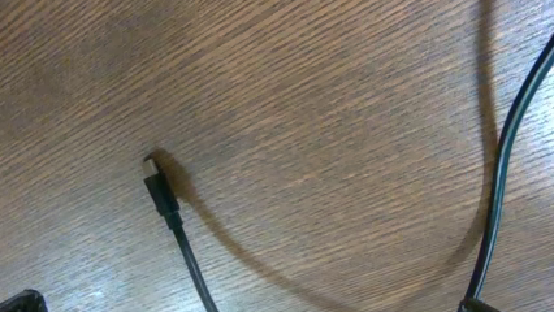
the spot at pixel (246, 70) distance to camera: 16.1 centimeters
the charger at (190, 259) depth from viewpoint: 18.2 centimeters
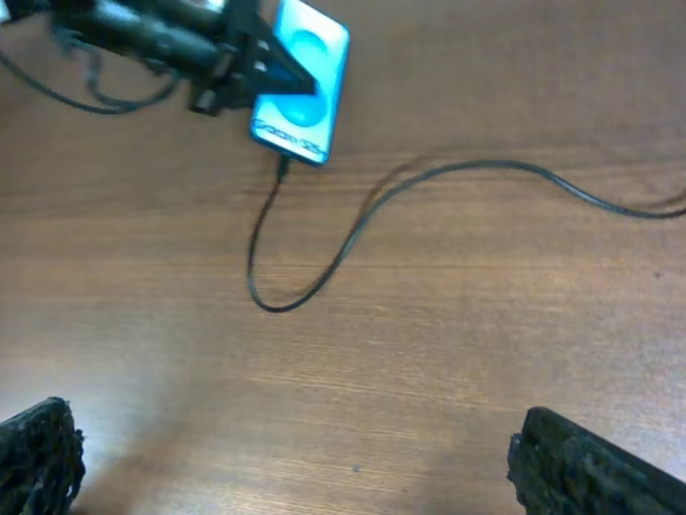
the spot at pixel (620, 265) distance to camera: 35.7 centimeters
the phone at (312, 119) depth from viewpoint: 41.5 centimeters
